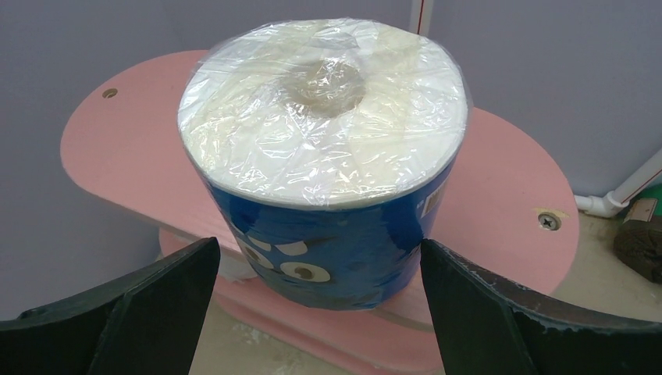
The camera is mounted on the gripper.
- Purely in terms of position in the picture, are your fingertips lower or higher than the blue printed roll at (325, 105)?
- lower
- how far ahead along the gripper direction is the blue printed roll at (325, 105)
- 0.6 in
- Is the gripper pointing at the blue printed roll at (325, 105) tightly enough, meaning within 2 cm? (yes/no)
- no
